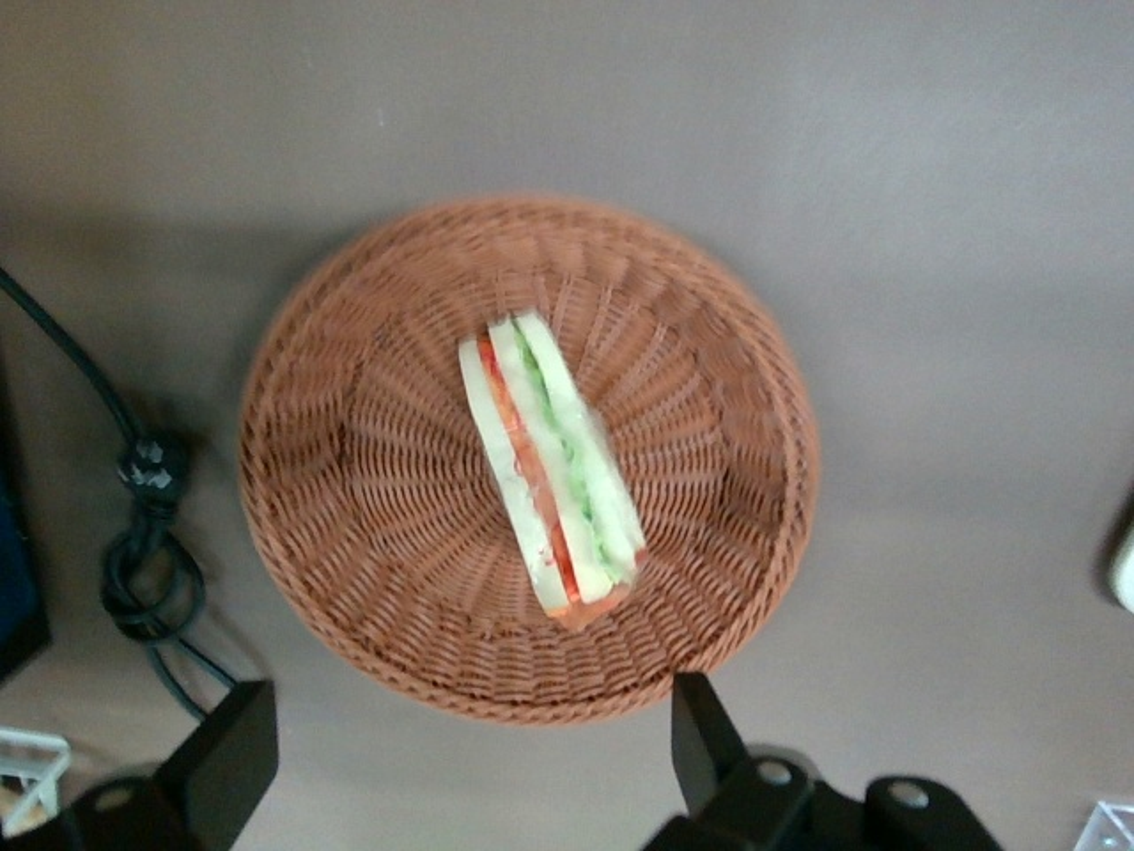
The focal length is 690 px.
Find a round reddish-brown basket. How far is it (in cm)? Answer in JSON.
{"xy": [372, 504], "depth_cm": 39.9}
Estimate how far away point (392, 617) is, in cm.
40.5
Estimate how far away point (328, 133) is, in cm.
34.2
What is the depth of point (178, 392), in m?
0.390
